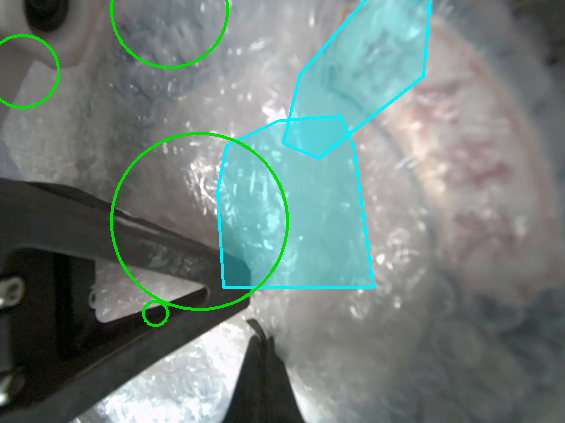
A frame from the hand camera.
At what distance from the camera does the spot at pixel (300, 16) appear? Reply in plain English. Estimated at 0.07 meters.
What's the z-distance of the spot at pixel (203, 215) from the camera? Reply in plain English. About 0.09 meters.
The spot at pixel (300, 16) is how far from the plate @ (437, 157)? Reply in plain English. Straight line: 0.05 meters.
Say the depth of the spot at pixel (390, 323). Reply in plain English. Approximately 0.08 meters.
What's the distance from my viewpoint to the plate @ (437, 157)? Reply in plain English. 0.07 meters, roughly.
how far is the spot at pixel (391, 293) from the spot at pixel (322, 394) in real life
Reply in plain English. roughly 0.05 meters
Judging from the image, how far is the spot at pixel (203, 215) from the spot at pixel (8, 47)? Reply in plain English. Roughly 0.07 meters in a straight line.
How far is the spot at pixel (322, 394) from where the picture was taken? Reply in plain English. I'd say 0.09 meters.
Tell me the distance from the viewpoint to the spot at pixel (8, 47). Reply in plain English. That's 0.06 meters.
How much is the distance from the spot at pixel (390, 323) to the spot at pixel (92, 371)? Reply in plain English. Close to 0.09 meters.
